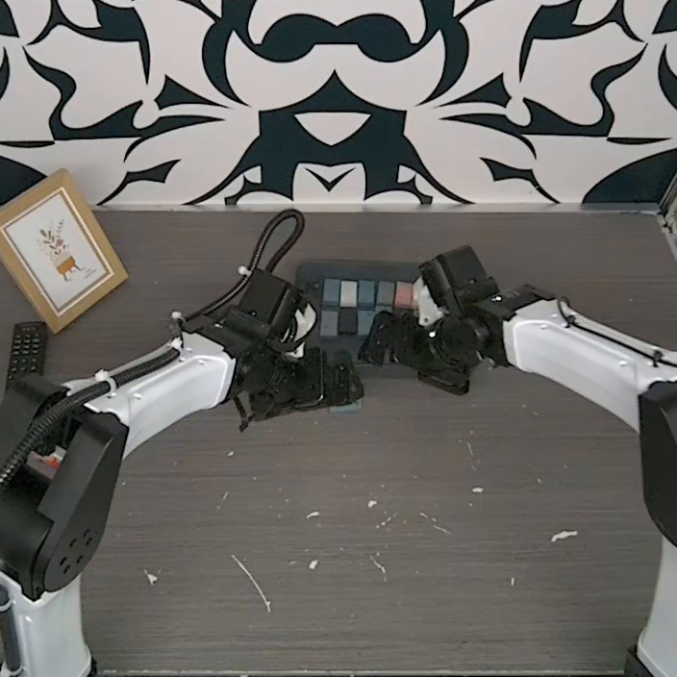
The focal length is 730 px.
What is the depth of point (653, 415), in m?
0.516
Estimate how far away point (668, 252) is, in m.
1.209
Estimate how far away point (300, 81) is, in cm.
108.4
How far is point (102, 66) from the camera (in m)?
1.065
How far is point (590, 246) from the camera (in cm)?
122.0
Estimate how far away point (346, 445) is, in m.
0.959
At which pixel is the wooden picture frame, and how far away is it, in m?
(57, 250), 1.052 m
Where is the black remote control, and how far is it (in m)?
(28, 338), 1.032 m
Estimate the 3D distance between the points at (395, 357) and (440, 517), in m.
0.220
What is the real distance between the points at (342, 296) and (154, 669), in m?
0.552
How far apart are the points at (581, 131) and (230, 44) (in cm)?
57.9
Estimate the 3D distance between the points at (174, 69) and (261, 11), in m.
0.163
